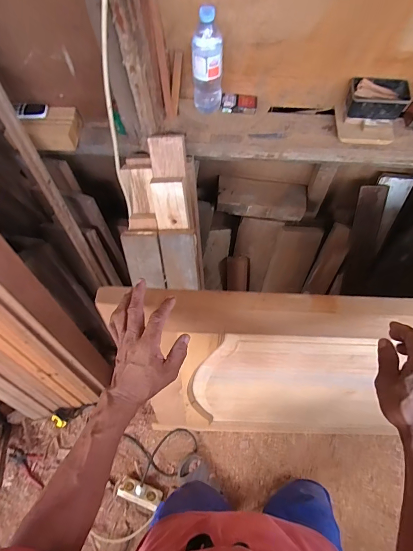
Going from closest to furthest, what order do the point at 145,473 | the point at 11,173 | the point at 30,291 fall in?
the point at 30,291 → the point at 11,173 → the point at 145,473

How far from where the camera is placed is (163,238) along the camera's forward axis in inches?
38.81

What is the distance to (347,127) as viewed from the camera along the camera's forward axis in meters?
0.879

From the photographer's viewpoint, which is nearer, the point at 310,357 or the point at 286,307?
the point at 286,307

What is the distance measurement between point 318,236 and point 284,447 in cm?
82.0

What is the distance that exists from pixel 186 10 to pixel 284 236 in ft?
2.382

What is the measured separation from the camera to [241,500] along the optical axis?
119.1 cm

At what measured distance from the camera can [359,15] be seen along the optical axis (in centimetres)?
73.8

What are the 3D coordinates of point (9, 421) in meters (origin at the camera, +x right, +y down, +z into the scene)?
(-0.771, 0.575, 1.301)

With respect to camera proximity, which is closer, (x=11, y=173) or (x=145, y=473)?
(x=11, y=173)

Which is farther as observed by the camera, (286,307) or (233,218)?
(233,218)

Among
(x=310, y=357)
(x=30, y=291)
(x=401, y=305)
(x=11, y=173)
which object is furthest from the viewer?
(x=11, y=173)

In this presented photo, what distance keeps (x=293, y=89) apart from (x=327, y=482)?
1.338 m

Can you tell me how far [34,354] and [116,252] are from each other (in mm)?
443

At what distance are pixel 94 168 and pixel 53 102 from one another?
23.5cm

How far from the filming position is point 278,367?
79.3 cm

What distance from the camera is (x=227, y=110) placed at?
90.4cm

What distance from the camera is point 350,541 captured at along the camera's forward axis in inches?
44.64

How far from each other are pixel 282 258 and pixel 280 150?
47.8 cm

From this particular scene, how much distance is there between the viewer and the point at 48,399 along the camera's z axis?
4.145 ft

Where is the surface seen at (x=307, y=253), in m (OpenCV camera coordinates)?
(0.391, -0.086, 1.274)

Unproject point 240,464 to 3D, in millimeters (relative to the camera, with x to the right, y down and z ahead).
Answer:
(129, 721, 1235)

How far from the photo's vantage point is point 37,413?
132.3cm
